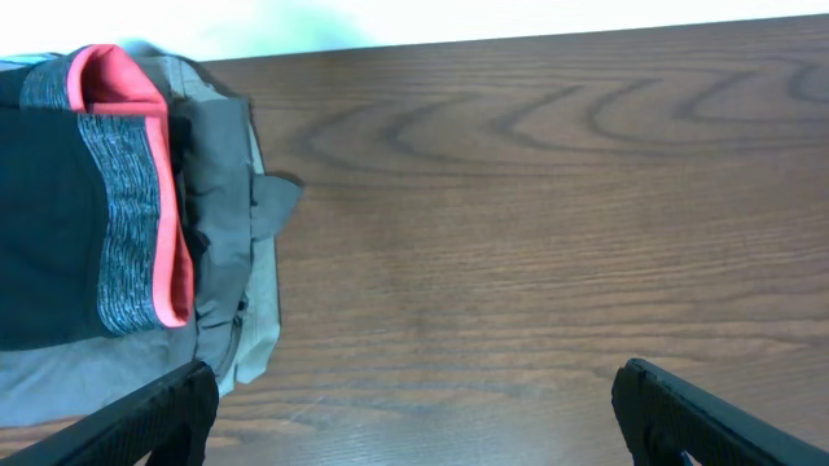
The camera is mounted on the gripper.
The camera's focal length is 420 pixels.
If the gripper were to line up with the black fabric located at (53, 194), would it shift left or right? left
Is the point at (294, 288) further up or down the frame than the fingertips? up
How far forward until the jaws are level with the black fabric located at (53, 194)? 7.3 inches
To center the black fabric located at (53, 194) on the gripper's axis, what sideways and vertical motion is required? 9.4 inches left and 1.0 inches down
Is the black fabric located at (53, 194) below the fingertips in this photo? no
